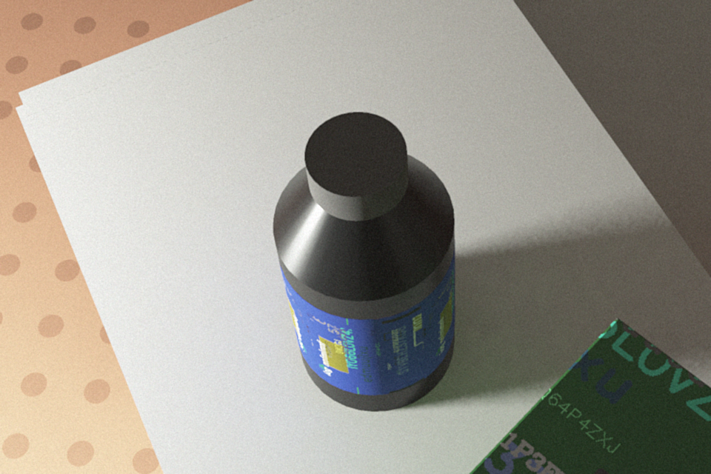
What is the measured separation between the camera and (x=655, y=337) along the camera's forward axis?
1.535ft

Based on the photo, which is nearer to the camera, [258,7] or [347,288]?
[347,288]

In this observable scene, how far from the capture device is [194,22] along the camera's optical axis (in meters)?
0.94

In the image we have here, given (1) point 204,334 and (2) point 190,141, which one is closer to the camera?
(1) point 204,334

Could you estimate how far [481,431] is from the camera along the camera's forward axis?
45.4 cm

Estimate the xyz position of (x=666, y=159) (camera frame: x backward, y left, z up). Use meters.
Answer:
(-0.693, -0.169, 0.042)

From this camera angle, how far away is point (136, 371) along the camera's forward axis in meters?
0.47

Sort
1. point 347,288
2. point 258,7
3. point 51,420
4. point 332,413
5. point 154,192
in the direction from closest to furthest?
point 347,288, point 332,413, point 154,192, point 258,7, point 51,420

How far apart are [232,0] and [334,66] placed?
1.387 ft

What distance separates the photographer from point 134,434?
77.2 cm

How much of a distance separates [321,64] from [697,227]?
0.982 ft

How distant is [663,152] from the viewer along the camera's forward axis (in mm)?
688

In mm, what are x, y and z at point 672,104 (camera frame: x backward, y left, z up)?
(-651, -162, 68)

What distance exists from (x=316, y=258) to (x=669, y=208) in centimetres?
39.7

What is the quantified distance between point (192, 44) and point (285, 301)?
5.30 inches

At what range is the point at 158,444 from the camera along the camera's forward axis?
45.9 cm

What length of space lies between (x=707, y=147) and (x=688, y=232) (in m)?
0.09

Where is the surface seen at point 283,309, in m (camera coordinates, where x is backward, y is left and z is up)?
(-0.484, 0.027, -0.027)

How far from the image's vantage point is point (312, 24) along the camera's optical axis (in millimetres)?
555

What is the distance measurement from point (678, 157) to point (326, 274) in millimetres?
358

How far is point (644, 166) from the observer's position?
2.304 ft

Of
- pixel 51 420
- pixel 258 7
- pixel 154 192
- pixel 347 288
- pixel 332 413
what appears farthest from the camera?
pixel 51 420

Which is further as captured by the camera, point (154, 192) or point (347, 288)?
point (154, 192)
